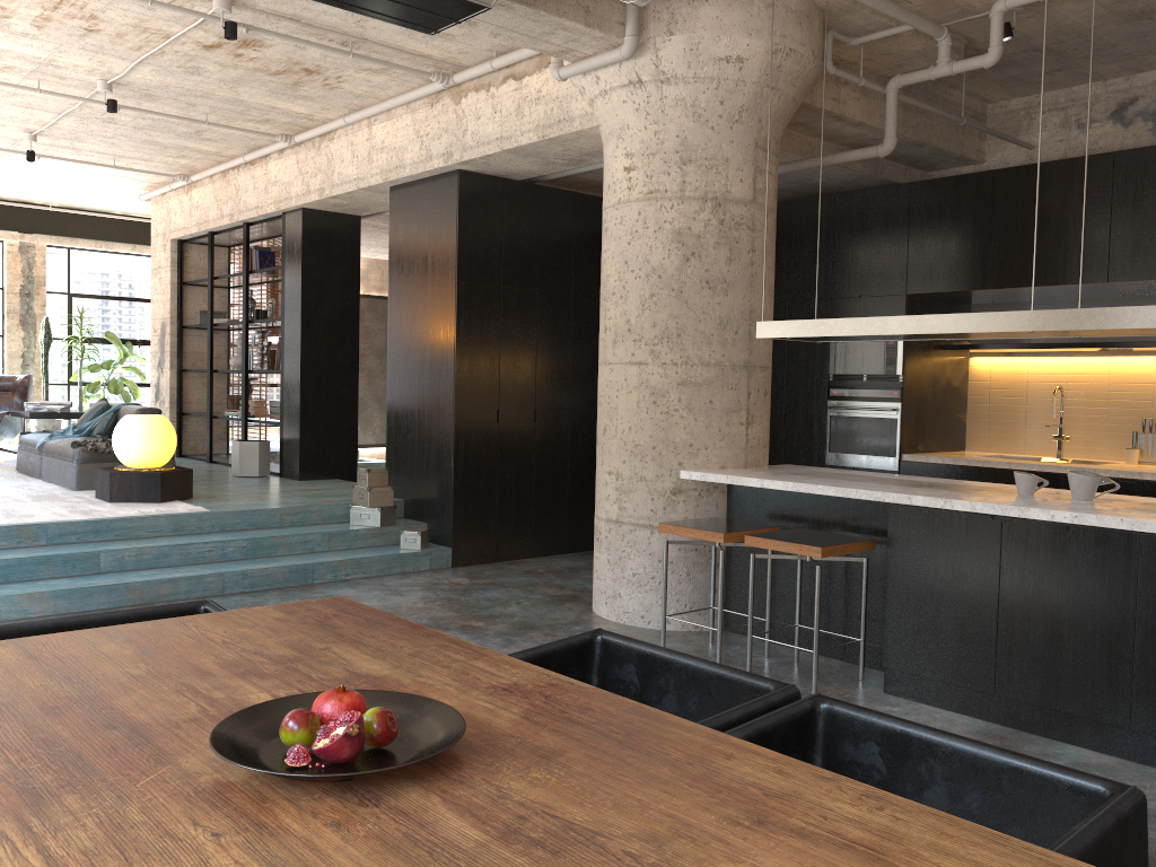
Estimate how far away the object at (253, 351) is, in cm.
1128.0
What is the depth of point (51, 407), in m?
10.071
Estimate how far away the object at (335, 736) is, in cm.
170.3
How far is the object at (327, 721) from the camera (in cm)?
176.8
